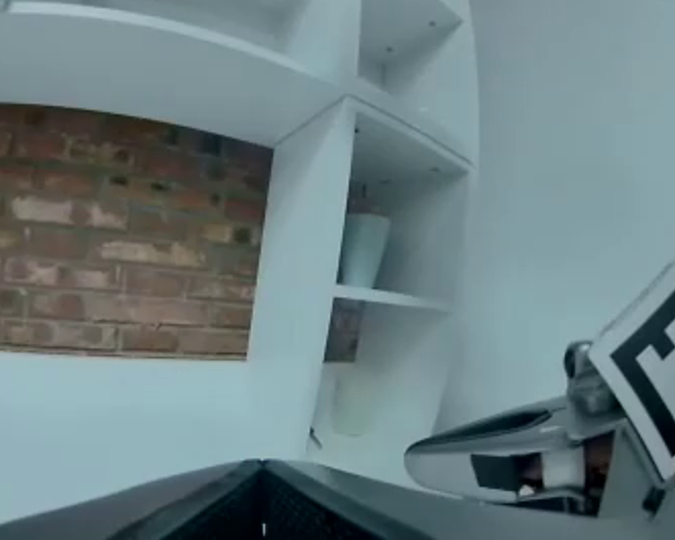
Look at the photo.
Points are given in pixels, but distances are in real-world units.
The distance of the spot at pixel [186, 190] from the spot at pixel [239, 329] is about 31cm.
In camera coordinates, the spot at pixel [300, 437] has a depth of 37cm.
Of the spot at pixel [62, 490] and the spot at pixel [186, 190], the shallower in depth is the spot at pixel [62, 490].
The camera is separated from the spot at pixel [188, 304] by 57cm.
Between the spot at pixel [170, 318] and the spot at pixel [239, 329], the greater distance from the camera belongs to the spot at pixel [239, 329].
In camera coordinates, the spot at pixel [47, 345] has a depth of 40cm.
Measured point to point, the spot at pixel [47, 345] and the spot at pixel [188, 304] are 29cm apart.
Between the spot at pixel [300, 437] and the spot at pixel [170, 318], the distance is 36cm.
